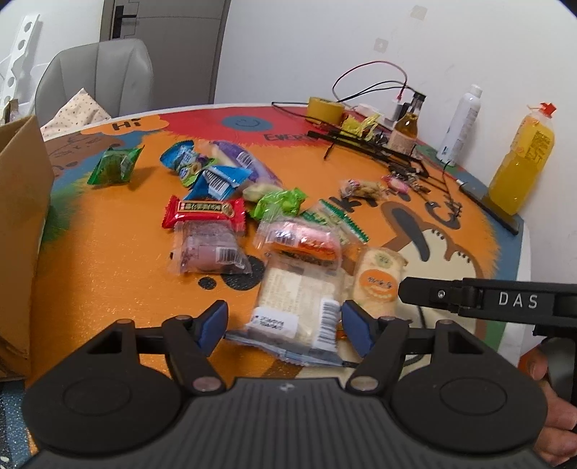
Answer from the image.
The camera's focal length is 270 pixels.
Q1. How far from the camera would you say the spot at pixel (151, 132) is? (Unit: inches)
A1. 14.2 in.

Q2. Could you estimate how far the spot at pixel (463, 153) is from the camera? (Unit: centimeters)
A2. 63.5 cm.

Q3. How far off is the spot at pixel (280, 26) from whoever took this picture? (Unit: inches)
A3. 41.3 in.

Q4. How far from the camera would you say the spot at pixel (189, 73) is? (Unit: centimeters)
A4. 156.9 cm.

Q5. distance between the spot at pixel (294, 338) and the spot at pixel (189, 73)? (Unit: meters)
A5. 2.029 m.

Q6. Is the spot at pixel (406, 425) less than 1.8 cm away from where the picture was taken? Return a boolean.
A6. False

